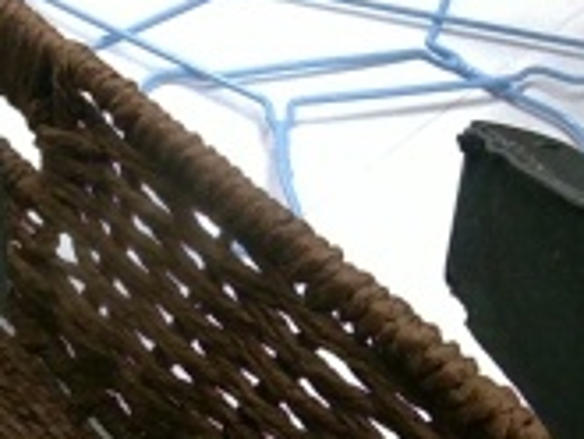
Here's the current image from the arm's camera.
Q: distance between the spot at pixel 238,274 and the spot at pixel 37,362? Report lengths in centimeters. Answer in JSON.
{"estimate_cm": 10.7}

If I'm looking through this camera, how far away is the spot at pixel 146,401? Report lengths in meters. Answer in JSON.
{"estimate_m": 0.204}

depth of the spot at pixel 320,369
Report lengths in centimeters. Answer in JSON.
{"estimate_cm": 15.6}

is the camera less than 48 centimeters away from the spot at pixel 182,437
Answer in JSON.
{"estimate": true}

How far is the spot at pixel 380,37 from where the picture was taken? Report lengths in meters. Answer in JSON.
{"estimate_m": 0.418}

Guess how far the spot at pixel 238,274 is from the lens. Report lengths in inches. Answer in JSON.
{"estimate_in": 6.4}

